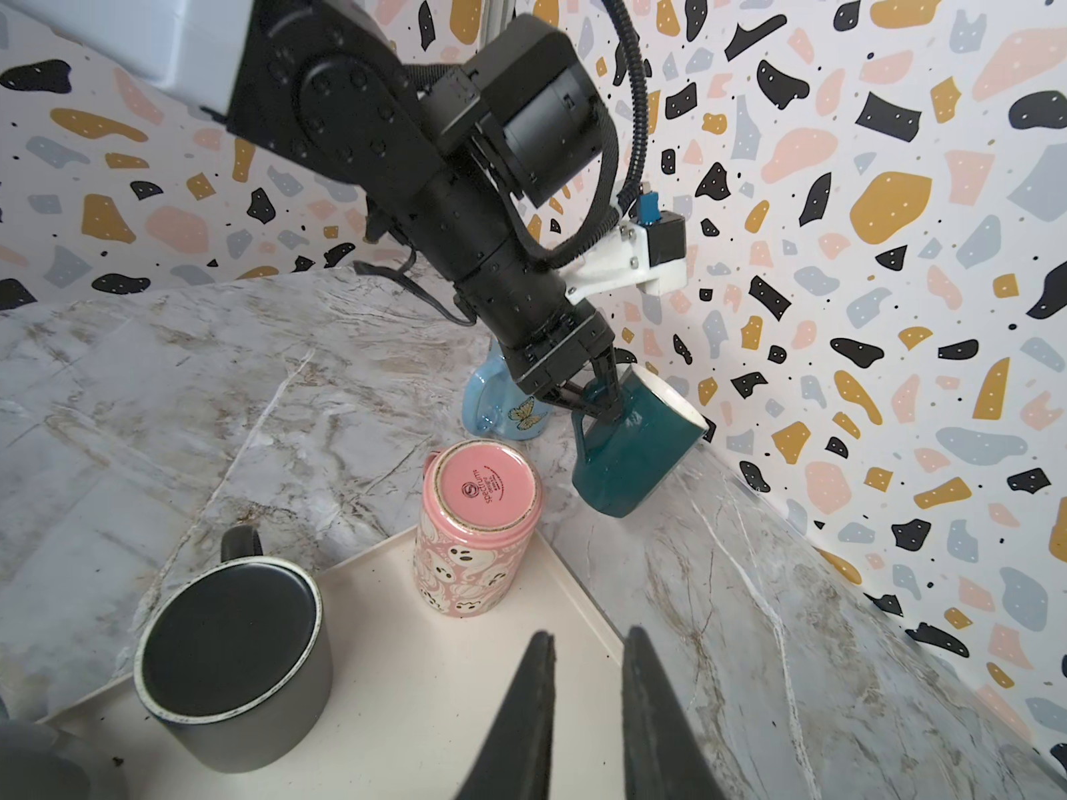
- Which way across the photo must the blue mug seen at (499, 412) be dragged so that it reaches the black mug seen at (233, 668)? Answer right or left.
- left
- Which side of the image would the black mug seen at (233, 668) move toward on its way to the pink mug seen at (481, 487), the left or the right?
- right
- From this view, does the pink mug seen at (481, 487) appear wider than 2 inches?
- yes
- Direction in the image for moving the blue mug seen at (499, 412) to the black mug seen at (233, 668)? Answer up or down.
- down
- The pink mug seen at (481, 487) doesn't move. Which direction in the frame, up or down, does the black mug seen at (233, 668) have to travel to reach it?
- up
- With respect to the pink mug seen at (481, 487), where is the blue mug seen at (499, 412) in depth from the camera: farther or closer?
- farther
